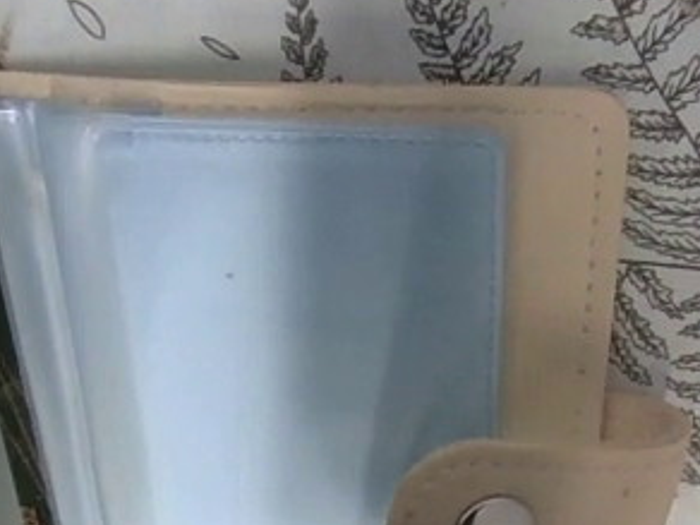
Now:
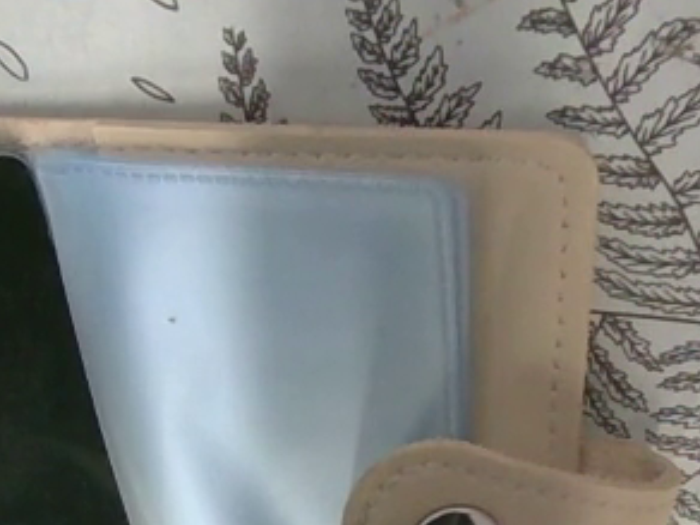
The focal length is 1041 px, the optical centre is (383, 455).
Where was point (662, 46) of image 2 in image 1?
[688, 8]
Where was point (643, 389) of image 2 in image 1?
[665, 336]
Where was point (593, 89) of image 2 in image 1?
[624, 48]
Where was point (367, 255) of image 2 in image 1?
[413, 200]
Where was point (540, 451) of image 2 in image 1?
[568, 393]
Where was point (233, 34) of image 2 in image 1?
out of view
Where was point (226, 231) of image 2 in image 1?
[283, 178]
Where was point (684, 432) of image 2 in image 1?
out of view
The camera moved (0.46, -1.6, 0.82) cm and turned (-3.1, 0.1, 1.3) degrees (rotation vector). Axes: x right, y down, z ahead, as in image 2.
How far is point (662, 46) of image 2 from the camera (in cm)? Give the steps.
Same point in image 1: (688, 8)
Lens distortion: small
Corrected for the turn = (688, 8) rotated by (3.1, -0.1, -1.3) degrees = (683, -67)
Disparity in y = -67 − 46 = -113 px
Pixels from centre = -67 − 455 = -522 px
Depth = (focal length × move down − pixels from centre × move ahead) / disparity = (1041 × (-1.6) − (-522) × 0.82) / (-113) = (-1665.6 − (-428.04)) / (-113) = -1237.56 / (-113) = 11.0 cm
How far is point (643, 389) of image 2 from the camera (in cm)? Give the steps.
Same point in image 1: (665, 336)
Lens distortion: small
Corrected for the turn = (665, 336) rotated by (3.1, -0.1, -1.3) degrees = (662, 272)
Disparity in y = 272 − 389 = -117 px
Pixels from centre = 272 − 455 = -183 px
Depth = (focal length × move down − pixels from centre × move ahead) / disparity = (1041 × (-1.6) − (-183) × 0.82) / (-117) = (-1665.6 − (-150.06)) / (-117) = -1515.54 / (-117) = 13.0 cm
